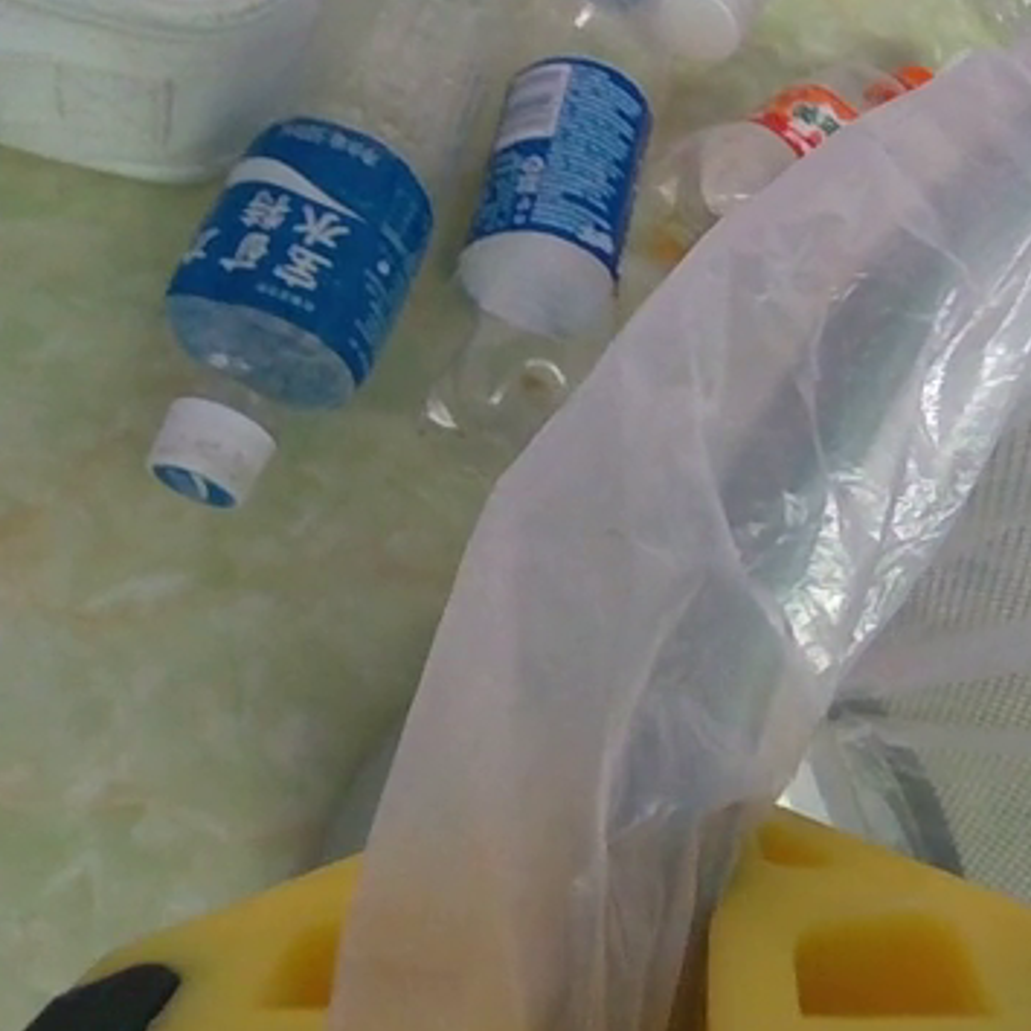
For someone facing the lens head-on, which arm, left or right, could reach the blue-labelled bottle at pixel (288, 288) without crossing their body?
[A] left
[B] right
B
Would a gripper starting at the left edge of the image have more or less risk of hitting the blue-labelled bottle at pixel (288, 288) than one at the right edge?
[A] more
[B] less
A
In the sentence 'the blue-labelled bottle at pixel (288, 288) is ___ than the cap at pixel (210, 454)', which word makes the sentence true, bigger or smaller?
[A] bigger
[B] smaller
A
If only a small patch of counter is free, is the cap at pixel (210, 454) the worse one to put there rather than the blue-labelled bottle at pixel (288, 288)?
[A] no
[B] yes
A
